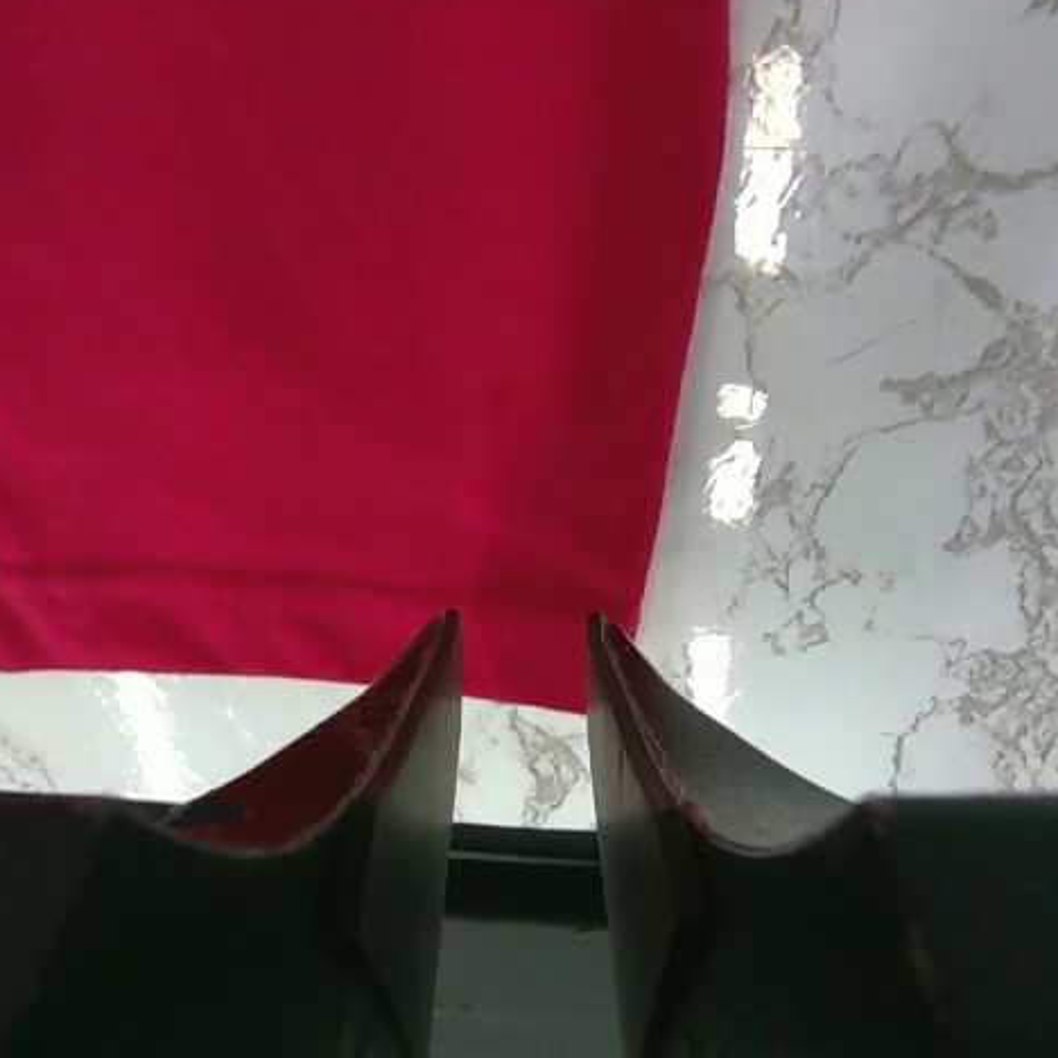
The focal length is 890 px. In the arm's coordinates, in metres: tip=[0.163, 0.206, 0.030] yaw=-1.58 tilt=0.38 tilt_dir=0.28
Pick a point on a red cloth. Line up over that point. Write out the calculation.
Red cloth: at (252, 306)
Going straight down, the gripper lands at: (532, 578)
Offset right in the picture ≈ -0.047 m
Offset up in the picture ≈ 0.051 m
Picture right, in the arm's axes = (cos(yaw), sin(yaw)) = (cos(-1.58), sin(-1.58)) = (-0.009, -1.000)
Picture up, in the arm's axes = (-sin(yaw), cos(yaw)) = (1.000, -0.009)
Move = offset right * picture right + offset up * picture up = -0.047 * (-0.009, -1.000) + 0.051 * (1.000, -0.009) = (0.051, 0.047) m
New position = tip + move = (0.163, 0.206) + (0.051, 0.047) = (0.214, 0.253) m
Distance to move = sqrt(0.051^2 + 0.047^2) = 0.069 m
Already lined up (within 0.02 m)? 0.069 >= 0.02, so no
